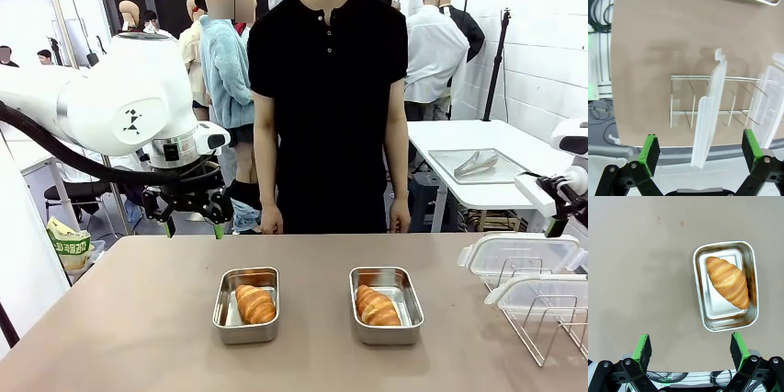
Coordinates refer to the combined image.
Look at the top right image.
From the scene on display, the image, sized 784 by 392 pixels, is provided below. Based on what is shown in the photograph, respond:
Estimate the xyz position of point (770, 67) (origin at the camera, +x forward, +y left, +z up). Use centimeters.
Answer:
(28.4, -18.2, 6.9)

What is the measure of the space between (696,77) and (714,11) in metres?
0.157

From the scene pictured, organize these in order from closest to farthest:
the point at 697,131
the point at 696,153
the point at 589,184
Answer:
1. the point at 697,131
2. the point at 696,153
3. the point at 589,184

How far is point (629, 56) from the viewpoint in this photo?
301 mm

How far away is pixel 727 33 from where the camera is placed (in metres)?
0.304

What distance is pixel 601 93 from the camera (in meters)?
0.462

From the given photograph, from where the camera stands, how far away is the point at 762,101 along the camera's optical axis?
318mm

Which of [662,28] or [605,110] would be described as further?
[605,110]

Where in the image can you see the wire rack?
(730, 104)

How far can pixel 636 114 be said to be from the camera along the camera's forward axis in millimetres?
355

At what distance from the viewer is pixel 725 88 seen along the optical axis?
0.354 m

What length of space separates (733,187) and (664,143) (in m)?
1.370

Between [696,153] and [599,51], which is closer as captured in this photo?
[696,153]

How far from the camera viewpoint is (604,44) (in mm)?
402

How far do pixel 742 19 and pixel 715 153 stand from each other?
162.6 cm

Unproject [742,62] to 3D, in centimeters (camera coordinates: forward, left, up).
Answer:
(33.3, -13.5, 8.7)

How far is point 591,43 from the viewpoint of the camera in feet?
1.282

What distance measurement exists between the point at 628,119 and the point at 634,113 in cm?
2.3
